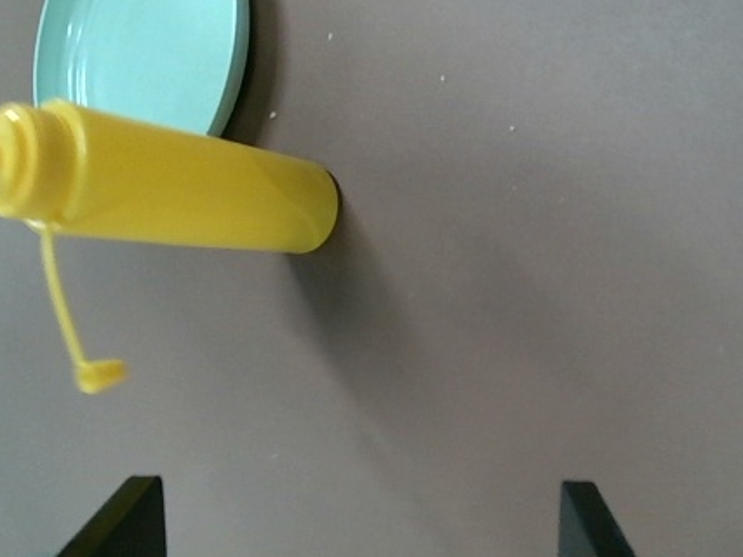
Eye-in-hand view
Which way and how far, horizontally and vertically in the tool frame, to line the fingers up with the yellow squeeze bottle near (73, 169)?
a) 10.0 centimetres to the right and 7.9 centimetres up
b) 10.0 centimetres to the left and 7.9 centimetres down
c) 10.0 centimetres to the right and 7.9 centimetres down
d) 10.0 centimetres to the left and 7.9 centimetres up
d)
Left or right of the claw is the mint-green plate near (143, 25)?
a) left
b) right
a)
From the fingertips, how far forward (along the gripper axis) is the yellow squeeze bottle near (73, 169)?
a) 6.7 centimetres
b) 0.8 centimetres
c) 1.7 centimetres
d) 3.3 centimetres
a)
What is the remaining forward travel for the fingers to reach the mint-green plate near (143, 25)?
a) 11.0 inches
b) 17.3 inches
a)
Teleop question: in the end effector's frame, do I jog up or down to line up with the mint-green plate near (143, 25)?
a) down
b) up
b)
